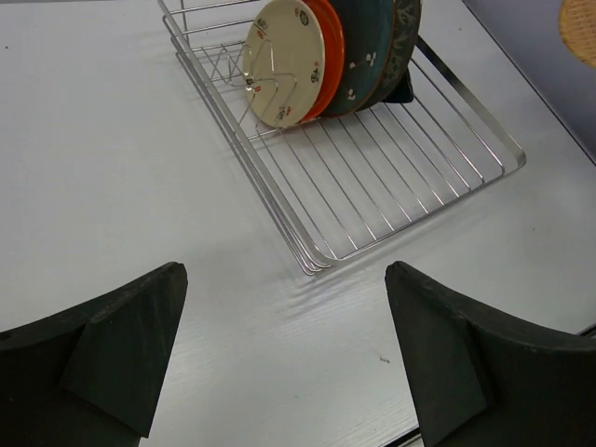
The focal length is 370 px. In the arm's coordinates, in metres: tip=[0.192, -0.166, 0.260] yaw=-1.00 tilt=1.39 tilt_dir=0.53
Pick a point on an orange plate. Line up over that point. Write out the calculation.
Orange plate: at (330, 22)
Going straight down, the gripper lands at: (245, 360)
Error right in the picture ≈ 0.063 m
Error up in the picture ≈ 0.342 m
Picture right, in the arm's axes = (cos(yaw), sin(yaw)) = (cos(-1.00), sin(-1.00)) = (0.540, -0.841)
Picture up, in the arm's axes = (-sin(yaw), cos(yaw)) = (0.841, 0.540)
Move = error right × picture right + error up × picture up = 0.063 × (0.540, -0.841) + 0.342 × (0.841, 0.540) = (0.322, 0.132) m
Goal = tip + move = (0.192, -0.166) + (0.322, 0.132) = (0.514, -0.034) m
Length of the move = √(0.322² + 0.132²) = 0.348 m
Lined up before moving (within 0.02 m)? 0.348 ≥ 0.02, so no
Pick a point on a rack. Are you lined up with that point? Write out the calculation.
Rack: at (342, 183)
Going straight down, the gripper lands at: (245, 360)
Error right in the picture ≈ 0.114 m
Error up in the picture ≈ 0.227 m
Picture right, in the arm's axes = (cos(yaw), sin(yaw)) = (cos(-1.00), sin(-1.00)) = (0.540, -0.841)
Picture up, in the arm's axes = (-sin(yaw), cos(yaw)) = (0.841, 0.540)
Move = error right × picture right + error up × picture up = 0.114 × (0.540, -0.841) + 0.227 × (0.841, 0.540) = (0.252, 0.027) m
Goal = tip + move = (0.192, -0.166) + (0.252, 0.027) = (0.444, -0.139) m
Length of the move = √(0.252² + 0.027²) = 0.253 m
Lined up (within 0.02 m)? 0.253 ≥ 0.02, so no
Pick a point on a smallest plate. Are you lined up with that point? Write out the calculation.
Smallest plate: at (284, 48)
Going straight down, the gripper lands at: (245, 360)
Error right in the picture ≈ 0.018 m
Error up in the picture ≈ 0.350 m
Picture right, in the arm's axes = (cos(yaw), sin(yaw)) = (cos(-1.00), sin(-1.00)) = (0.540, -0.841)
Picture up, in the arm's axes = (-sin(yaw), cos(yaw)) = (0.841, 0.540)
Move = error right × picture right + error up × picture up = 0.018 × (0.540, -0.841) + 0.350 × (0.841, 0.540) = (0.304, 0.174) m
Goal = tip + move = (0.192, -0.166) + (0.304, 0.174) = (0.496, 0.008) m
Length of the move = √(0.304² + 0.174²) = 0.350 m
Lined up (within 0.02 m)? 0.350 ≥ 0.02, so no
